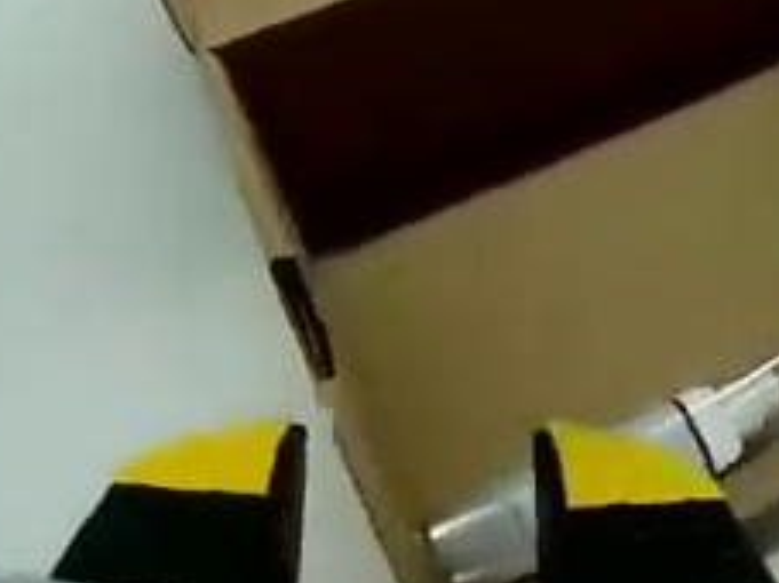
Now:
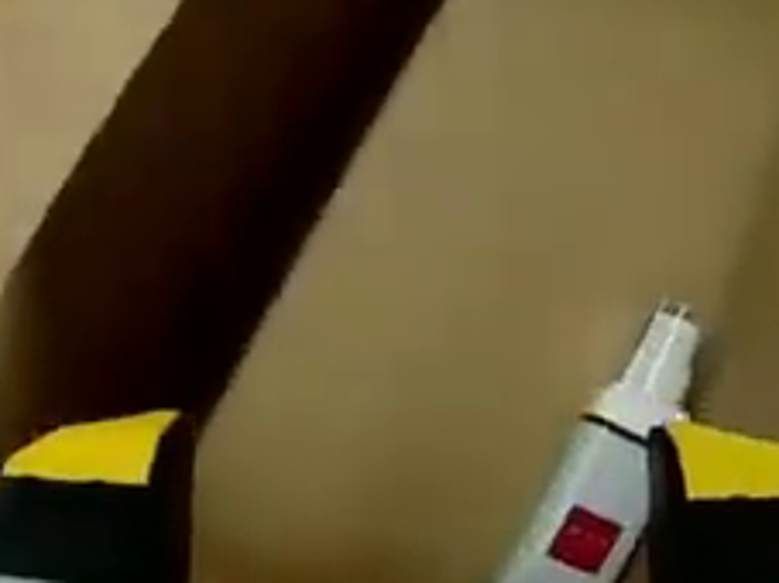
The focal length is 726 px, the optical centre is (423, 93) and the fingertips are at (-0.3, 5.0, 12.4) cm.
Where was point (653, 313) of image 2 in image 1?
[763, 363]
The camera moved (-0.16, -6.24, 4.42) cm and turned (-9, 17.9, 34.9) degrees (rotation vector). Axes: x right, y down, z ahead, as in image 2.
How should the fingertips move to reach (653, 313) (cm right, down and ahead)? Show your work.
In image 1: (763, 363)
Lens distortion: large, but it has little effect on this depth
With the camera's turn undone = (763, 363) rotated by (9, -17.9, -34.9) degrees = (569, 77)
Disparity in y = 77 − 313 = -236 px
Pixels from centre = 77 − 93 = -16 px
Depth = (focal length × move down − pixels from centre × move ahead) ÷ disparity = (726 × (-6.24) − (-16) × 4.42) ÷ (-236) = (-4530.24 − (-70.72)) ÷ (-236) = -4459.52 ÷ (-236) = 18.9 cm
Right of the camera ≈ 6.4 cm
Down from the camera ≈ 6.2 cm
From the fingertips = (right, down, depth) − fingertips = (6.4, 6.2, 18.9) − (-0.3, 5.0, 12.4) = (6.7, 1.2, 6.5) cm
Is that point where the fingertips would close? no
